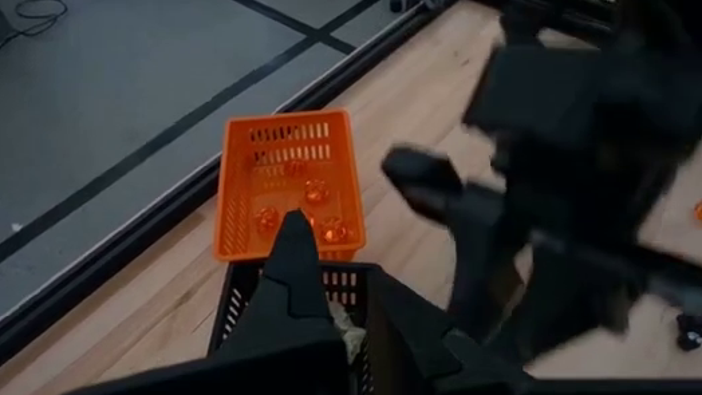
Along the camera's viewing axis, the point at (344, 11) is 230.1 cm out.
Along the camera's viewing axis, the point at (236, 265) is 31.6 cm out.
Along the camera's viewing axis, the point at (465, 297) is 18.9 cm out.
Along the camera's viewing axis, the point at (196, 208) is 41.5 cm out.
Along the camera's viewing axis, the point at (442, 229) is 39.6 cm out.
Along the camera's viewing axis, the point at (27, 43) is 214.4 cm out.
